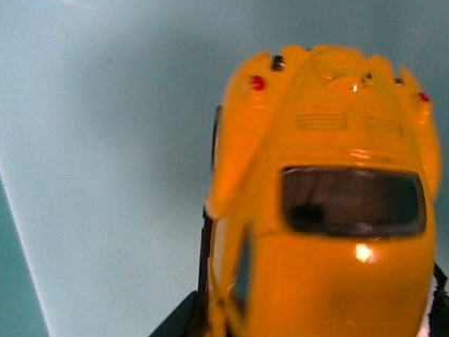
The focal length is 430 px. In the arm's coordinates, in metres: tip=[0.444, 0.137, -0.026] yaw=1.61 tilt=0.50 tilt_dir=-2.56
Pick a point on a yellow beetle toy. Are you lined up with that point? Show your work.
Yellow beetle toy: at (330, 231)
Where the gripper would land: (307, 293)
Error right in the image ≈ 0.008 m
Error up in the image ≈ 0.020 m
Image right, in the arm's axes = (cos(yaw), sin(yaw)) = (cos(1.61), sin(1.61)) = (-0.039, 0.999)
Image up, in the arm's axes = (-sin(yaw), cos(yaw)) = (-0.999, -0.039)
Move = error right * image right + error up * image up = 0.008 * (-0.039, 0.999) + 0.020 * (-0.999, -0.039) = (-0.020, 0.007) m
New position = tip + move = (0.444, 0.137) + (-0.020, 0.007) = (0.424, 0.144) m
Length of the move = sqrt((-0.020)^2 + 0.007^2) = 0.021 m
Lined up (within 0.02 m)? 0.021 >= 0.02, so no
